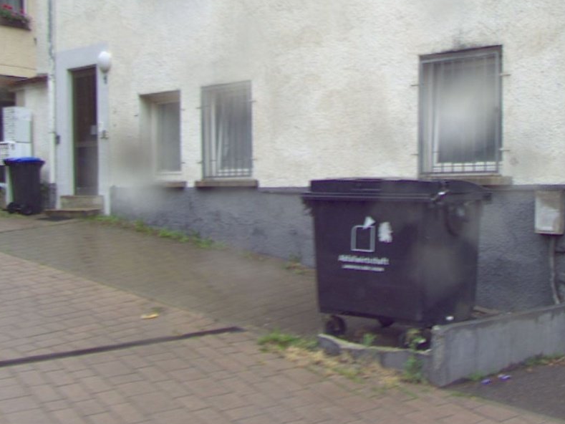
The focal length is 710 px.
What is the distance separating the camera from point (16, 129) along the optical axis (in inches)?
490

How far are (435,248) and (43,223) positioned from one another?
711 cm

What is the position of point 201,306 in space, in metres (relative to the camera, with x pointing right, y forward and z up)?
(-0.75, 6.70, -0.84)

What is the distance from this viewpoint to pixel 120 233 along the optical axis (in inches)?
395

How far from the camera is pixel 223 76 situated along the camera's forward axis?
957 centimetres

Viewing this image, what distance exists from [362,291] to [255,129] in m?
4.20

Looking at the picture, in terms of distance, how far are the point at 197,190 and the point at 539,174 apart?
16.0 ft

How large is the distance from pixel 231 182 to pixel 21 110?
199 inches

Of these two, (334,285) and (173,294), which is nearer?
(334,285)

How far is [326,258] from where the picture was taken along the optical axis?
5740 millimetres

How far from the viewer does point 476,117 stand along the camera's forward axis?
289 inches

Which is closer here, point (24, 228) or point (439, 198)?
point (439, 198)

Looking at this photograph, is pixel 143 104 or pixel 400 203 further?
pixel 143 104

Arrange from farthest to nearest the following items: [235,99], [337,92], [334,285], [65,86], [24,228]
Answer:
[65,86], [24,228], [235,99], [337,92], [334,285]

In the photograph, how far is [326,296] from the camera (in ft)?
18.9

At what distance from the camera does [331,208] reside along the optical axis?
5671mm

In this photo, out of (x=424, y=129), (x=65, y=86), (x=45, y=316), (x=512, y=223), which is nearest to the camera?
(x=45, y=316)

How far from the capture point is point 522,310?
268 inches

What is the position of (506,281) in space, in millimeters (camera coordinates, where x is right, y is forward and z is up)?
(2249, 7034, -669)

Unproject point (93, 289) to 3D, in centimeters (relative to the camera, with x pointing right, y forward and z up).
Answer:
(-188, 720, -74)

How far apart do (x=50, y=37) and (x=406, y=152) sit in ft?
23.6

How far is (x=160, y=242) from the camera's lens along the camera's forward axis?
954cm

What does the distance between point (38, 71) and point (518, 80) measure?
9.53m
